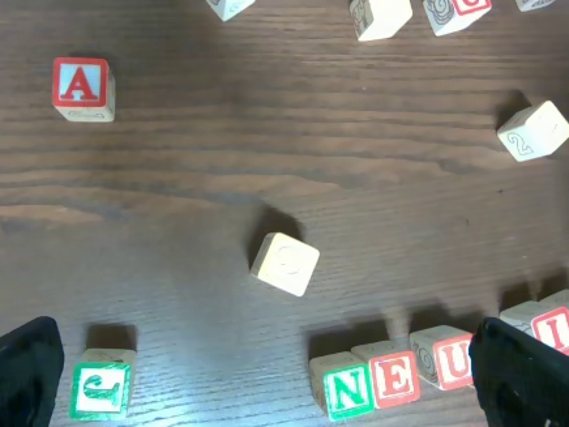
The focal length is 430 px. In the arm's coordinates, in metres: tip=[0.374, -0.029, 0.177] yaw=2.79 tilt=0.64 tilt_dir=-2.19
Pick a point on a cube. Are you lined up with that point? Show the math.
Cube: pixel (84, 90)
Spot straight below the gripper: (205, 287)
Offset right in the image ≈ -0.074 m
Offset up in the image ≈ 0.112 m
Image right, in the arm's axes = (cos(yaw), sin(yaw)) = (cos(2.79), sin(2.79)) = (-0.939, 0.344)
Image up, in the arm's axes = (-sin(yaw), cos(yaw)) = (-0.344, -0.939)
Move = offset right × image right + offset up × image up = -0.074 × (-0.939, 0.344) + 0.112 × (-0.344, -0.939) = (0.031, -0.131) m
Target = tip + move = (0.374, -0.029) + (0.031, -0.131) = (0.405, -0.160) m
Length of the move = √(0.031² + (-0.131)²) = 0.135 m
Lined up (within 0.02 m)? 0.135 ≥ 0.02, so no
